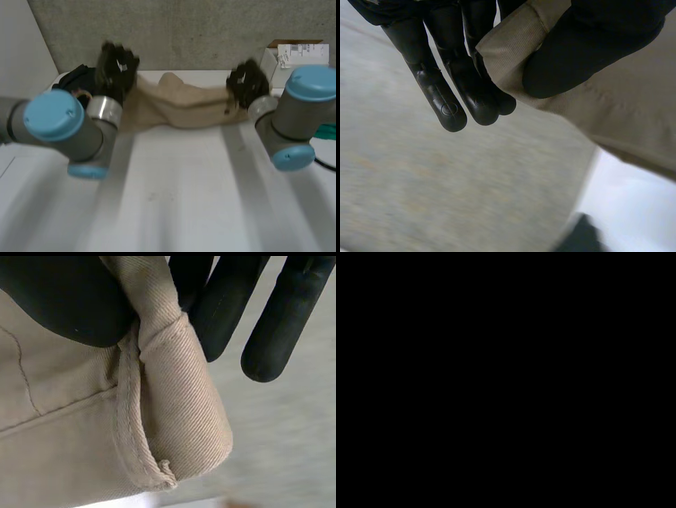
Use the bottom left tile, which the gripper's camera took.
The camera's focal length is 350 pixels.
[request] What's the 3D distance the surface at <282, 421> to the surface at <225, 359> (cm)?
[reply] About 12.8 cm
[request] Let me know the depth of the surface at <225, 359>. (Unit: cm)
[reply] About 56.6 cm
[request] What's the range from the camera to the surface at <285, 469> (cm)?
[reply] About 55.0 cm
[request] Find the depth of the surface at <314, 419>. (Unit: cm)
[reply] About 53.6 cm
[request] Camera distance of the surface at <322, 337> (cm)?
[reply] About 52.8 cm
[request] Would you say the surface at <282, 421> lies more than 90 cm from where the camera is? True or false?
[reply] False
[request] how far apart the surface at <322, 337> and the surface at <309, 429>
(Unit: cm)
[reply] About 13.9 cm
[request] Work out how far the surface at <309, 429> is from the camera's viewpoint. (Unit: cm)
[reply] About 53.8 cm
